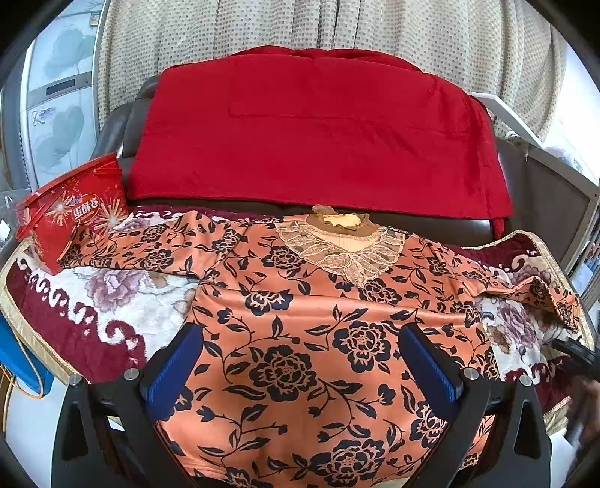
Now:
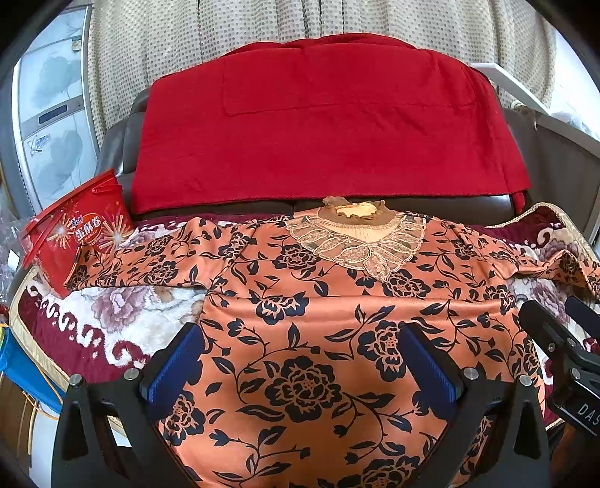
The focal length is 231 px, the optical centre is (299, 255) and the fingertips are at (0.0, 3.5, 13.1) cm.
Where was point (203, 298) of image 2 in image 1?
[195, 287]
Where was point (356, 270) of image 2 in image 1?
[336, 275]
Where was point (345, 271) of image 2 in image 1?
[326, 275]
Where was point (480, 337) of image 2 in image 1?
[443, 344]
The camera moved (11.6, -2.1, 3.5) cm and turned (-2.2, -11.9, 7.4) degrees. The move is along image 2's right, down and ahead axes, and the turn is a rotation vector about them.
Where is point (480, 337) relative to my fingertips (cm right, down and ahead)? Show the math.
Match in image 1: (443, 344)
Lens distortion: too large to triangulate
Estimated depth ≈ 20.5 cm
Right of the camera ≈ 22.2 cm
Down from the camera ≈ 10.0 cm
From the fingertips = (right, down, depth) − fingertips = (22.2, 10.0, 20.5) − (0.0, 3.5, 13.1) = (22.2, 6.5, 7.4) cm
Between the fingers? no
